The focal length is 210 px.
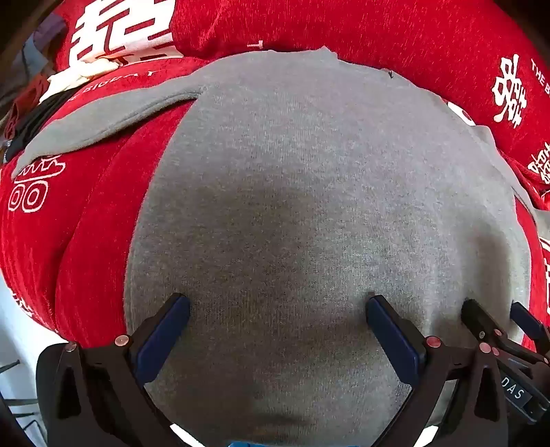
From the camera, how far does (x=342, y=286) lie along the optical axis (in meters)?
0.107

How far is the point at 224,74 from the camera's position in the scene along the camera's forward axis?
196mm

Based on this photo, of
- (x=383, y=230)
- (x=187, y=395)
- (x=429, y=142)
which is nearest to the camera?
(x=187, y=395)

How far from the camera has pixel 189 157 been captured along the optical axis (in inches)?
5.08

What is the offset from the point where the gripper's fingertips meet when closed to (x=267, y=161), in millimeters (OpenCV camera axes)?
(-5, -81, 1)

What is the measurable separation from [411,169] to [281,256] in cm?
12.7

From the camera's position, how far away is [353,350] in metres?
0.096

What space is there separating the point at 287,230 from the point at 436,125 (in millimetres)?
254

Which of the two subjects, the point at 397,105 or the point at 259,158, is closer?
the point at 259,158

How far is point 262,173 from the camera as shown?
0.419ft

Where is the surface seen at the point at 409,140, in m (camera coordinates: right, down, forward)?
(0.126, -0.088, 0.158)

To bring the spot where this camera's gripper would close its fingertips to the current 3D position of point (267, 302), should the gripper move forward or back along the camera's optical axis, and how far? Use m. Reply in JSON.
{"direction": "back", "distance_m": 0.027}

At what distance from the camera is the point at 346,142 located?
14.4 cm

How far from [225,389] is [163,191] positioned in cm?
12.1

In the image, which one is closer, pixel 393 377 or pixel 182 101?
pixel 393 377

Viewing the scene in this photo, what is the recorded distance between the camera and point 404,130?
0.165m

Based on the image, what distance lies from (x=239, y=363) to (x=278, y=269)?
2.15 inches

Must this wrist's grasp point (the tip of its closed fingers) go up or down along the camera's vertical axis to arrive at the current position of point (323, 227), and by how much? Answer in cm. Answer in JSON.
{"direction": "up", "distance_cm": 3.9}

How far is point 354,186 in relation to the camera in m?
0.129

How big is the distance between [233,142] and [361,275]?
0.388ft

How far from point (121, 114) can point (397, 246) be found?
11.85 inches

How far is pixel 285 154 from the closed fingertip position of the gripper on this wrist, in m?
0.088

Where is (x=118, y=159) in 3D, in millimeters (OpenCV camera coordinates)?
(-154, -73, 157)

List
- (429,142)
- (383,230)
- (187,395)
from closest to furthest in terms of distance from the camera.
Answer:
(187,395)
(383,230)
(429,142)

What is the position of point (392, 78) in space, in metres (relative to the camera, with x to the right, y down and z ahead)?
(0.199, -0.266, 0.250)

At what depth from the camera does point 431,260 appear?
113mm

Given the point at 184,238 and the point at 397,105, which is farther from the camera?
the point at 397,105
